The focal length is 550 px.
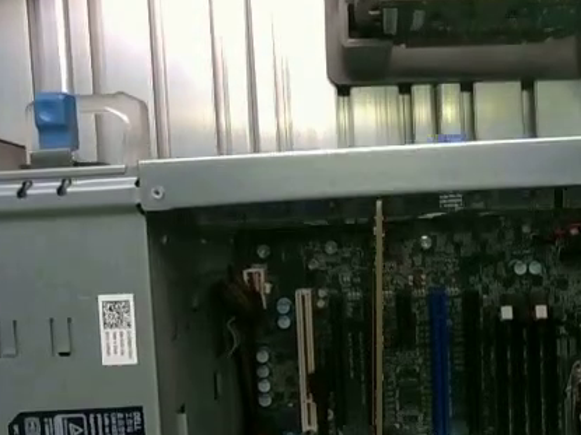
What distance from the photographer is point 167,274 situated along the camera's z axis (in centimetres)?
22.1

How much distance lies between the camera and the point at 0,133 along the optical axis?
0.383 metres

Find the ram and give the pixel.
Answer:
(378, 340)

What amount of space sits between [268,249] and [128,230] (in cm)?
14.9

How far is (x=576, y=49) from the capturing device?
1.124 ft

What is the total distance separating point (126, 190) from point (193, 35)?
203 millimetres

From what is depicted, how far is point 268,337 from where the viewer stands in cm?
34.2

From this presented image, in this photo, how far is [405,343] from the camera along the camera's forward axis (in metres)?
0.334

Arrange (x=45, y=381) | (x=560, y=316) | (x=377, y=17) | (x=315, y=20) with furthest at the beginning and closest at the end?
1. (x=315, y=20)
2. (x=560, y=316)
3. (x=377, y=17)
4. (x=45, y=381)

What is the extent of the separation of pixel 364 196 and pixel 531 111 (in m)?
0.214

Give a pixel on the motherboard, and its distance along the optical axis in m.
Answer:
[531,327], 0.323 m

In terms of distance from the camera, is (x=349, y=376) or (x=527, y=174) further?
(x=349, y=376)

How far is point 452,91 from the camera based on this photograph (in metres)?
0.355

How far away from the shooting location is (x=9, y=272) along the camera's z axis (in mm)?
207

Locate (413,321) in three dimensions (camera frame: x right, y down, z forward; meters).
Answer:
(0.076, 0.064, 0.333)

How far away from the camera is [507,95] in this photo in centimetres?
35.1

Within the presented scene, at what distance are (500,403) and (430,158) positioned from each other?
8.25 inches

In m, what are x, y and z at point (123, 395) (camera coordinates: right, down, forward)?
(-0.061, 0.065, 0.203)

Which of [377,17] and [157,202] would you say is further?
[377,17]
